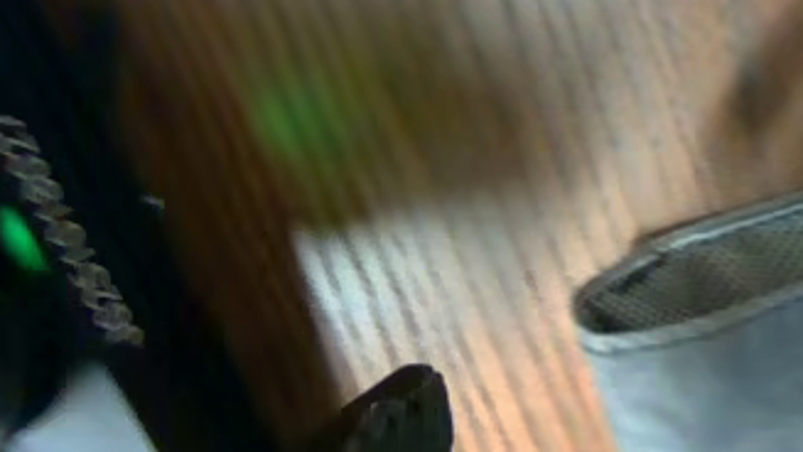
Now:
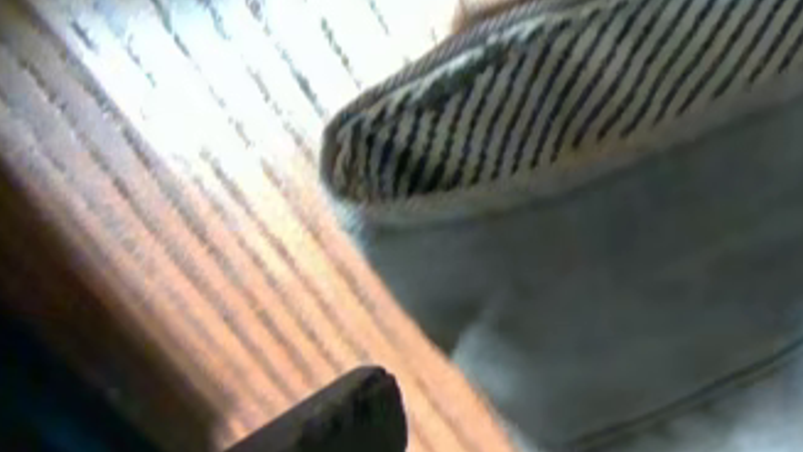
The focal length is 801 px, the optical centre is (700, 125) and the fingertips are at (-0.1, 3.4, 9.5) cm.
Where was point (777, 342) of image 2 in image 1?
out of view
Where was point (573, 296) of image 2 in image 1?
[708, 407]
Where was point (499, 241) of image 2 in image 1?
[666, 369]
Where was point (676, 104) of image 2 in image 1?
[770, 288]
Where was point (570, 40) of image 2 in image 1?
[707, 251]
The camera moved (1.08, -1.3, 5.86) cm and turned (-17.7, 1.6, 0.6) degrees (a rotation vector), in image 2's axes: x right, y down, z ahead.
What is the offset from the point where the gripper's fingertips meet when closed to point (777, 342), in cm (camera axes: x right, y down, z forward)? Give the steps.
Same point in image 1: out of view, so can't triangulate
Estimated depth ≈ 9.4 cm
Right of the camera = (x − centre x) × depth ÷ focal length = (777 − 700) × 9.4 ÷ 801 = 0.9 cm
Down from the camera = (y − centre y) × depth ÷ focal length = (342 − 125) × 9.4 ÷ 801 = 2.5 cm
Offset = (right, down, depth) − fingertips = (0.9, 2.5, 9.4) − (-0.1, 3.4, 9.5) = (1.0, -0.9, -0.1) cm
If I closed now, would that point be between the fingertips? yes
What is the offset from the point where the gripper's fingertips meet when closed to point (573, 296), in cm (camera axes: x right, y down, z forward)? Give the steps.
Same point in image 1: (708, 407)
Lens distortion: small
Without the rotation = (708, 407) rotated by (17.7, -1.6, -0.6) degrees = (687, 149)
Disparity in y = 149 − 296 = -147 px
Pixels from centre = 149 − 125 = 24 px
Depth = (focal length × move down − pixels from centre × move ahead) ÷ disparity = (801 × (-1.3) − 24 × 5.86) ÷ (-147) = (-1041.3 − 140.64) ÷ (-147) = -1181.94 ÷ (-147) = 8.0 cm
Right of the camera = (x − centre x) × depth ÷ focal length = (573 − 700) × 8.0 ÷ 801 = -1.3 cm
Down from the camera = (y − centre y) × depth ÷ focal length = (296 − 125) × 8.0 ÷ 801 = 1.7 cm
Offset = (right, down, depth) − fingertips = (-1.3, 1.7, 8.0) − (-0.1, 3.4, 9.5) = (-1.2, -1.7, -1.5) cm
If I closed now, would that point be between the fingertips? no
